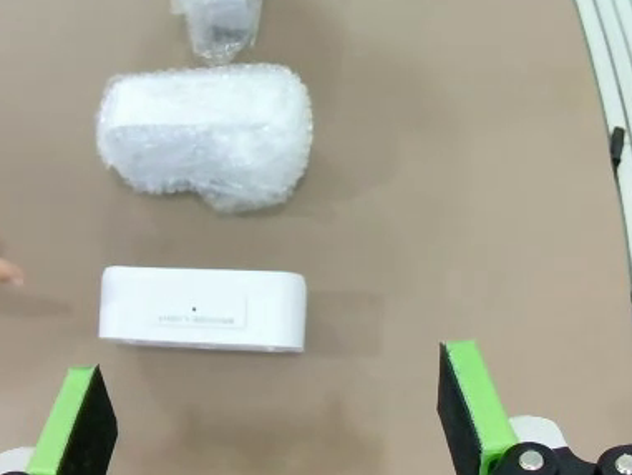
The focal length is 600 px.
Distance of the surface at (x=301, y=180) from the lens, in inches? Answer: I'd estimate 18.5 inches.
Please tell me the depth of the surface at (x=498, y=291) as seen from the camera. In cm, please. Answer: The camera is 44.6 centimetres from the surface at (x=498, y=291).
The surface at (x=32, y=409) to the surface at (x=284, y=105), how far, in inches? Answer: Close to 11.7 inches.
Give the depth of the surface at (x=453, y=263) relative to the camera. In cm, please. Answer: Close to 45.2 centimetres.
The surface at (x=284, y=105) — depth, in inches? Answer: Somewhere near 15.6 inches.
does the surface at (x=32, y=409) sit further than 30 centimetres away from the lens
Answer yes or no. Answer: Yes
